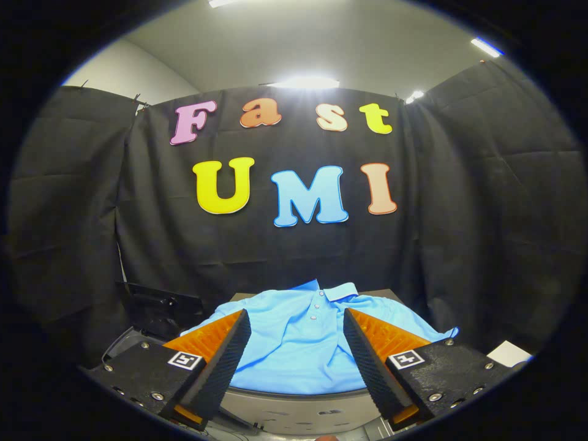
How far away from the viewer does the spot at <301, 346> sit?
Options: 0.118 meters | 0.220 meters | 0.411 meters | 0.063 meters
0.220 meters
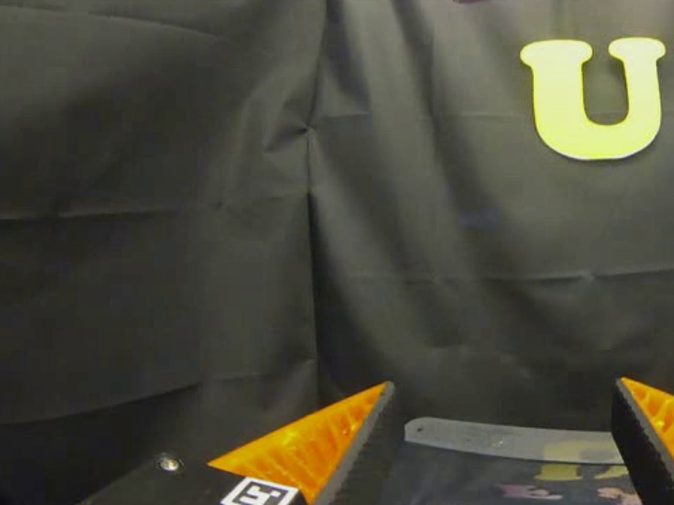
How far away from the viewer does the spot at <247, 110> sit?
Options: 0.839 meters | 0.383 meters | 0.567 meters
0.839 meters
